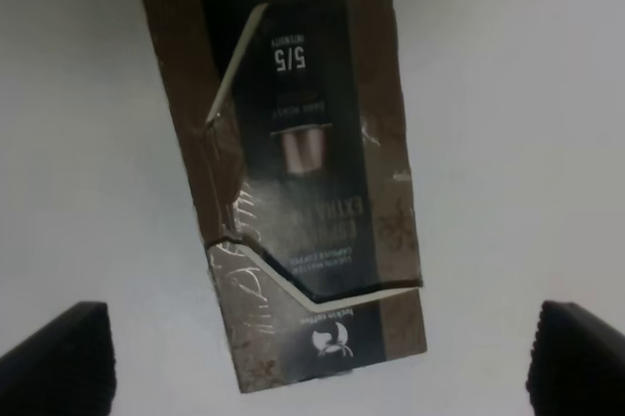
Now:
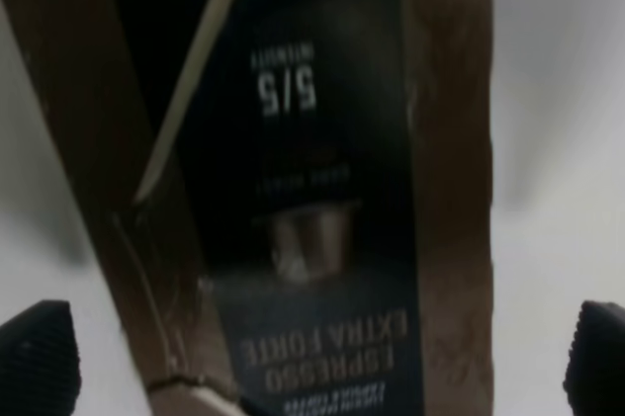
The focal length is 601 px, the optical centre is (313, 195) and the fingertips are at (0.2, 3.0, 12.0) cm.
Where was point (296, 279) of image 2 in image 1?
[296, 171]
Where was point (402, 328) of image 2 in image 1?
[360, 209]
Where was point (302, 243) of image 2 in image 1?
[298, 147]
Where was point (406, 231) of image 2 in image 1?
[358, 144]
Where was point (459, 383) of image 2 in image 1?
[397, 250]
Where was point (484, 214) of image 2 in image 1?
[402, 136]
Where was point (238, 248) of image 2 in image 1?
[263, 151]
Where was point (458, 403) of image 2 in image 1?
[398, 264]
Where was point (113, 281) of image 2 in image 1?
[191, 173]
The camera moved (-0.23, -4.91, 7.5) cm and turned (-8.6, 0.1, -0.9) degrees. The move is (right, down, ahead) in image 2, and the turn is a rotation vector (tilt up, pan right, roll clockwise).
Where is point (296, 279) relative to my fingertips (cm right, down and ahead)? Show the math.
Match in image 1: (296, 171)
Lens distortion: small
Corrected for the turn = (296, 171) rotated by (8.6, -0.1, 0.9) degrees = (296, 79)
Parallax in y = 79 - 279 = -200 px
Pixels from centre = 79 - 195 = -116 px
Depth = (focal length * move down - pixels from centre * move ahead) / parallax = (601 * (-4.91) - (-116) * 7.5) / (-200) = (-2950.91 - (-870)) / (-200) = -2080.91 / (-200) = 10.4 cm
Right of the camera = (x - centre x) * depth / focal length = (296 - 313) * 10.4 / 601 = -0.3 cm
Down from the camera = (y - centre y) * depth / focal length = (279 - 195) * 10.4 / 601 = 1.5 cm
From the fingertips = (right, down, depth) - fingertips = (-0.3, 1.5, 10.4) - (0.2, 3.0, 12.0) = (-0.5, -1.5, -1.6) cm
If I closed now, would that point be between the fingertips? no
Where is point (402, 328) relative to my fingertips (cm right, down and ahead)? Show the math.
Match in image 1: (360, 209)
Lens distortion: small
Corrected for the turn = (360, 209) rotated by (8.6, -0.1, 0.9) degrees = (360, 119)
Parallax in y = 119 - 328 = -209 px
Pixels from centre = 119 - 195 = -76 px
Depth = (focal length * move down - pixels from centre * move ahead) / parallax = (601 * (-4.91) - (-76) * 7.5) / (-209) = (-2950.91 - (-570)) / (-209) = -2380.91 / (-209) = 11.4 cm
Right of the camera = (x - centre x) * depth / focal length = (402 - 313) * 11.4 / 601 = 1.7 cm
Down from the camera = (y - centre y) * depth / focal length = (328 - 195) * 11.4 / 601 = 2.5 cm
From the fingertips = (right, down, depth) - fingertips = (1.7, 2.5, 11.4) - (0.2, 3.0, 12.0) = (1.5, -0.5, -0.6) cm
If I closed now, would that point be between the fingertips? yes
